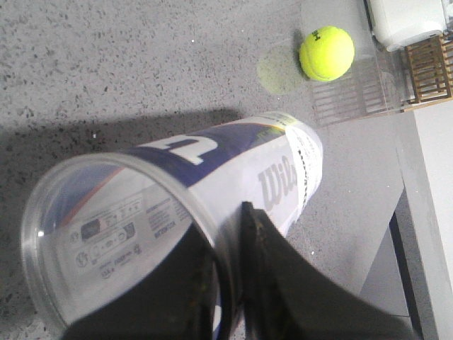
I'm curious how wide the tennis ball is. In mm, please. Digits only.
64
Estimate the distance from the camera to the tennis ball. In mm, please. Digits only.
399
